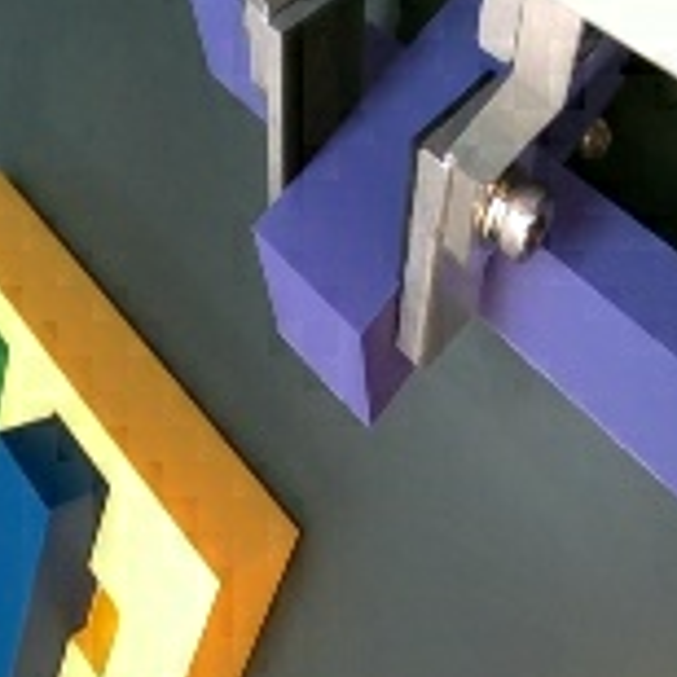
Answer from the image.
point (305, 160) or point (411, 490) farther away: Point (411, 490).
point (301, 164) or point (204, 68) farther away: Point (204, 68).
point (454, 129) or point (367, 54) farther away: Point (367, 54).
